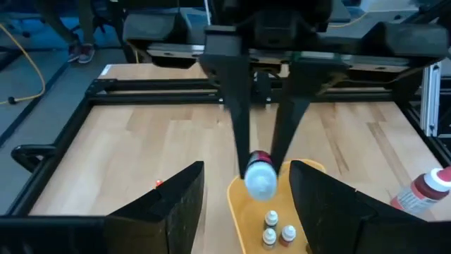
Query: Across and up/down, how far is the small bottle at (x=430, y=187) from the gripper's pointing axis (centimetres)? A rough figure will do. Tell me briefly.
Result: Shift 26 cm right and 12 cm down.
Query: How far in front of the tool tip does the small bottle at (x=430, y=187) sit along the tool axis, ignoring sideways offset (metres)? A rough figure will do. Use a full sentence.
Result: The along-axis distance from the fingertips to the small bottle at (x=430, y=187) works out to 0.16 m.
